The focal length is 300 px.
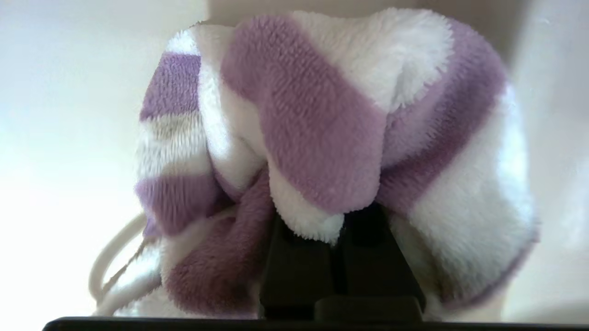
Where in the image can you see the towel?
(322, 124)

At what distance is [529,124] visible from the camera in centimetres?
20.5
